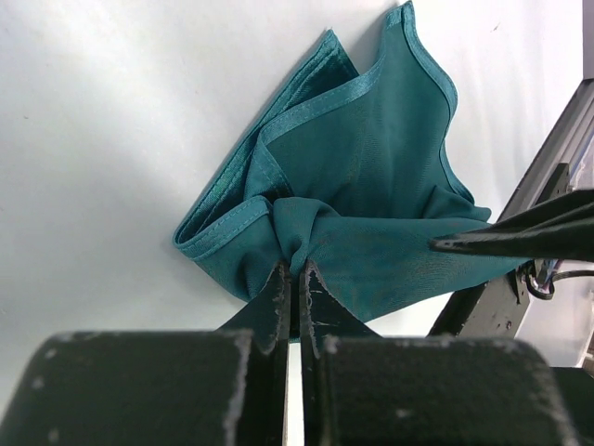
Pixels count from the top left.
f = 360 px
How far away does the napkin at pixel (371, 177) sit from the point where this was shot in centimetres? It's 20.3 cm away.
From the camera's viewpoint, is pixel (39, 60) closer in than pixel (508, 333)? (Y/N) Y.
What's the 3D distance the napkin at pixel (371, 177) to pixel (39, 60) in centimetres? I'd say 15.4 cm.
Between pixel (448, 45) and pixel (203, 112), what's closest to the camera? I'd say pixel (203, 112).
what depth is pixel (416, 373) at
Report lengths in centimetres. 3.2 cm from the camera.
